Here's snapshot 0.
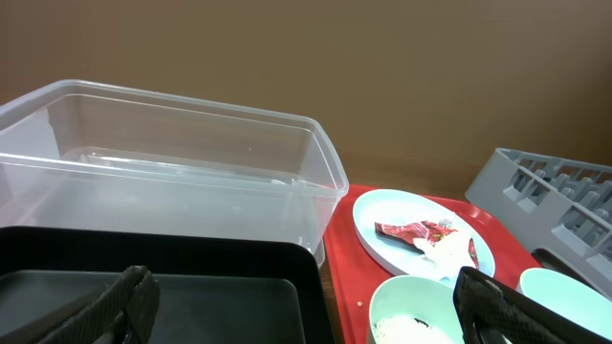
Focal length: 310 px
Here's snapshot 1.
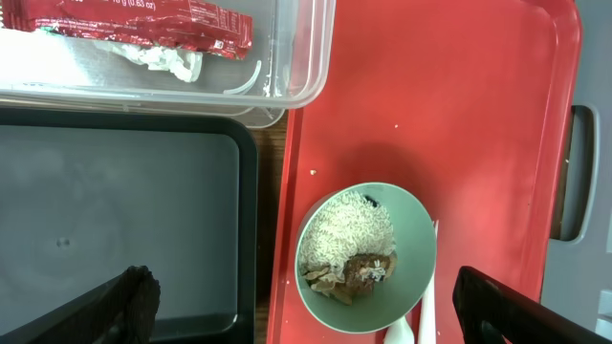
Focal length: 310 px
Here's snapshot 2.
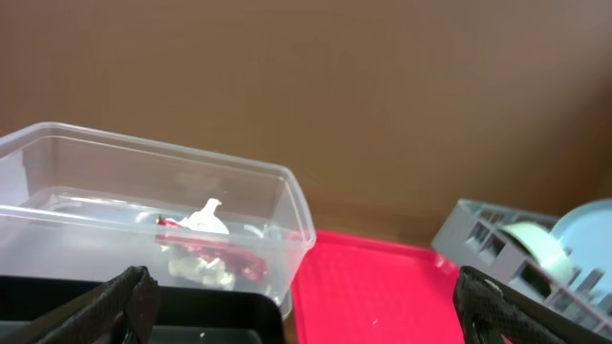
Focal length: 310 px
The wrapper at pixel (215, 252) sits 10.8 in from the camera.
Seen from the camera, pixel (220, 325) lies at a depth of 11.8 in.
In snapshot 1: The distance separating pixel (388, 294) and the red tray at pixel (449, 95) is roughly 7.6 in.
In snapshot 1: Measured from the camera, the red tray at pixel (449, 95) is 11.7 in away.
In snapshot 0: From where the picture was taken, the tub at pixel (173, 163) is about 16.9 in away.
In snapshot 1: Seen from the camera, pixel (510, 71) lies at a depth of 12.4 in.
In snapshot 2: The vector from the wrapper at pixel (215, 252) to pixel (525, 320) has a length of 9.8 in.
